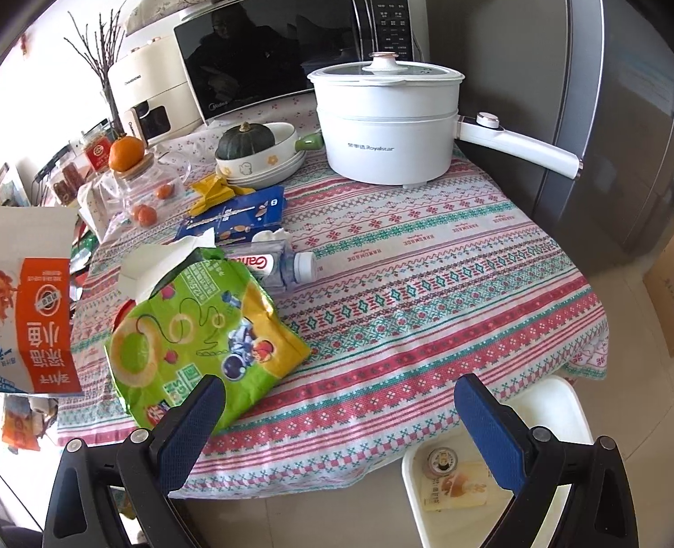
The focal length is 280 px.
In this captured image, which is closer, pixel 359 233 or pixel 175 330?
pixel 175 330

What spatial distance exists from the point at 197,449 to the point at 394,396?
0.564ft

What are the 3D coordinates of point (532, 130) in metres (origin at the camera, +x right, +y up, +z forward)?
(0.360, 0.279, 0.368)

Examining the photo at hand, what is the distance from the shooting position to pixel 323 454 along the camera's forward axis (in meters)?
0.18

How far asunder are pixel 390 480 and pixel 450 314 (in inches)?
13.94

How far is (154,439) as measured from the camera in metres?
0.06

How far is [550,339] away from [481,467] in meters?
0.30

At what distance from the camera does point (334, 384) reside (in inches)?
8.82

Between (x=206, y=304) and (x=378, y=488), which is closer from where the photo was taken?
(x=206, y=304)

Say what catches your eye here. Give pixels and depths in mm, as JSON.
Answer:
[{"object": "white electric pot", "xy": [384, 126], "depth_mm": 315}, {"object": "white bin", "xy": [558, 395], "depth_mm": 223}, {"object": "flat packet", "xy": [460, 489], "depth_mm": 321}, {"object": "worktop", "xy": [428, 305], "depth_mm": 261}, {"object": "can", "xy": [442, 462], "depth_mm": 350}, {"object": "blue wrapper", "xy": [245, 216], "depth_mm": 363}]

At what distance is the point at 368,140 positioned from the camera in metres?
0.34

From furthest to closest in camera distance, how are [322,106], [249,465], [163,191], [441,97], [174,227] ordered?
[163,191] > [174,227] > [322,106] > [441,97] > [249,465]

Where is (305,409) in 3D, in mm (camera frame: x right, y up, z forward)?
(-27, -113, 212)

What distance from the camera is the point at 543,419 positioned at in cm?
24.9

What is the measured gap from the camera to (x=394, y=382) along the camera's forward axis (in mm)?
217

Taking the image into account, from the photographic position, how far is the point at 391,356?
232 mm

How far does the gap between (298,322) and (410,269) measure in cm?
13.2

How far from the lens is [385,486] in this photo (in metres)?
0.38
